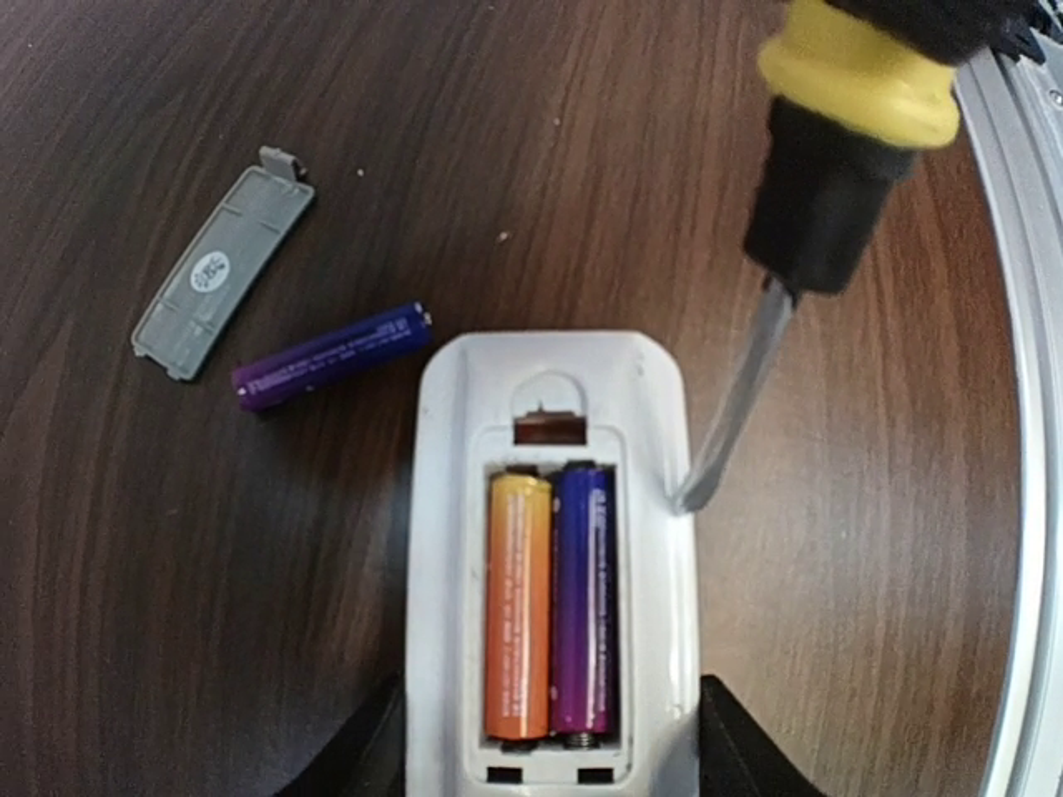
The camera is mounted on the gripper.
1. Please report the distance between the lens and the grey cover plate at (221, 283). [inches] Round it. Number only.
5
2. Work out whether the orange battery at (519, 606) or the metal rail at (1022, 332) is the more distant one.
metal rail
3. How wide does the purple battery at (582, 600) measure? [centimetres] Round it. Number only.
1
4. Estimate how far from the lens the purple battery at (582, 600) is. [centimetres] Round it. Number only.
9
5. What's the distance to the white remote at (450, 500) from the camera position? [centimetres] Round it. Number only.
9
